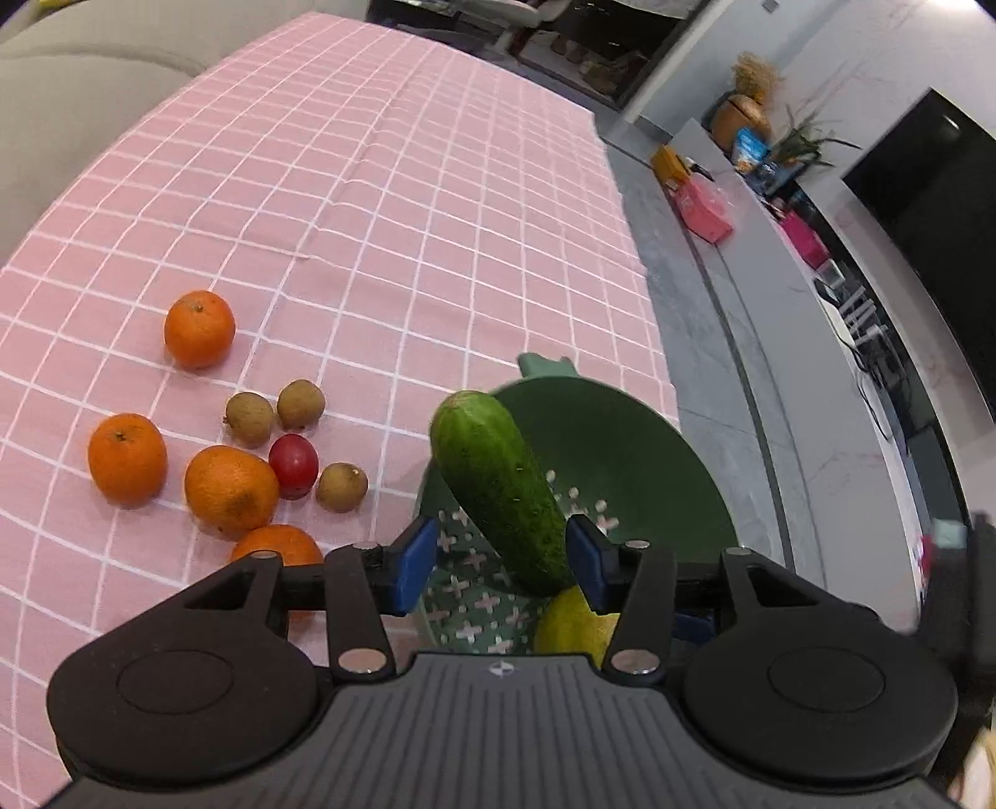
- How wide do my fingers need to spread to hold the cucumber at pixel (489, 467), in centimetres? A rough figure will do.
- ~3 centimetres
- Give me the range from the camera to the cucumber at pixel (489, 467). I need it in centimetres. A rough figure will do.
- ~16 centimetres
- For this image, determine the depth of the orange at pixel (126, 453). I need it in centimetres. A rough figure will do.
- ~16 centimetres
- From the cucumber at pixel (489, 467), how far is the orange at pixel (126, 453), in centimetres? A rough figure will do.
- ~17 centimetres
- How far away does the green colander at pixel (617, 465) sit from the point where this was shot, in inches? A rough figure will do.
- ~11 inches
